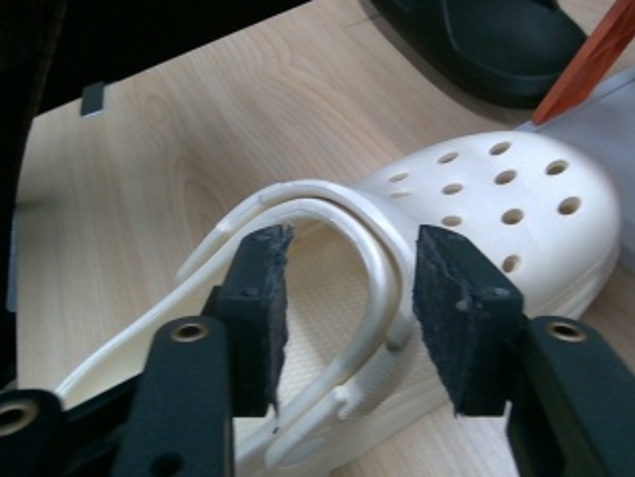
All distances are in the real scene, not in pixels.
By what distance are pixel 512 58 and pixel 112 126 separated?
12.27 inches

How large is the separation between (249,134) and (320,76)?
0.080 metres

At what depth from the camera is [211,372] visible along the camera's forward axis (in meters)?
0.062

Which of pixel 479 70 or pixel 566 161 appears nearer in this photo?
pixel 566 161

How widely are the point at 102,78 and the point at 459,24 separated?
1.067 ft

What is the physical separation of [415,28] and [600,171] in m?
0.206

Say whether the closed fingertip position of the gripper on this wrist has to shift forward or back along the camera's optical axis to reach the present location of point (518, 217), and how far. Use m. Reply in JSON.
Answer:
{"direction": "forward", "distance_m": 0.052}

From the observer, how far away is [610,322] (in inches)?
7.69

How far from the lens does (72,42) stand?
0.397m

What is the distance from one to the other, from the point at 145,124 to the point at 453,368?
0.341 meters

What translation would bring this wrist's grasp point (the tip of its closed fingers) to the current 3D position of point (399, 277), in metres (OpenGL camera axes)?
(0.016, -0.005, -0.017)

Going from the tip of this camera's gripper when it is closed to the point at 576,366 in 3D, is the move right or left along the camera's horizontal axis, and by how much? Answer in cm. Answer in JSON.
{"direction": "right", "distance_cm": 2.8}

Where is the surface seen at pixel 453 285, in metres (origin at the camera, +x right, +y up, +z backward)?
(0.025, -0.009, -0.081)

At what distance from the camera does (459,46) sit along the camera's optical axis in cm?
29.3

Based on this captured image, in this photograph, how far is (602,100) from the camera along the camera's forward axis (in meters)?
0.265

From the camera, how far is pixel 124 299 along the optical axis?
252mm

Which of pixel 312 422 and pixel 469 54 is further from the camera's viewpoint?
pixel 469 54

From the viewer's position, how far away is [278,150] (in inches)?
12.02

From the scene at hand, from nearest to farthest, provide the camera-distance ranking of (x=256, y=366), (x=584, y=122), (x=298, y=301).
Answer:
(x=256, y=366)
(x=298, y=301)
(x=584, y=122)

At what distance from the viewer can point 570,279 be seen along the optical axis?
0.159 m

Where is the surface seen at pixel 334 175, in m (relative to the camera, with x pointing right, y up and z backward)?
(0.011, 0.040, -0.280)

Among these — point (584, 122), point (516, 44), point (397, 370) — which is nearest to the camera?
point (397, 370)

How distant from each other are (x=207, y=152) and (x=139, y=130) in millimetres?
76

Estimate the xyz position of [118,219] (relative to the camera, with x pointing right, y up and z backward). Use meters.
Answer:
(-0.136, 0.013, -0.294)

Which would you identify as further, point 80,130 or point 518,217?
point 80,130

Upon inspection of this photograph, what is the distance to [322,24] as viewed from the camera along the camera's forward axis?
39.7cm

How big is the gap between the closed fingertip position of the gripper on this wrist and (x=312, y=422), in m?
0.060
